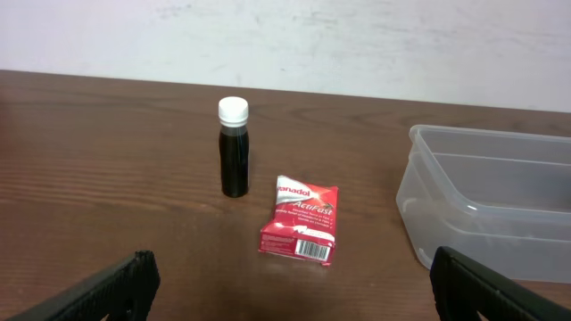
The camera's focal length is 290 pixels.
- For a robot that picked up the white cap located at (233, 105), which way would it carry it to reach the container located at (484, 195), left or right in the frame?
a. left
b. right
- b
- Is the white cap located at (233, 105) under 1.5 cm wide?
a. No
b. Yes
- a
- Take the white cap located at (233, 105) as the reference point: in the frame, is the container located at (484, 195) up or down from it?
a. down
b. up
- a
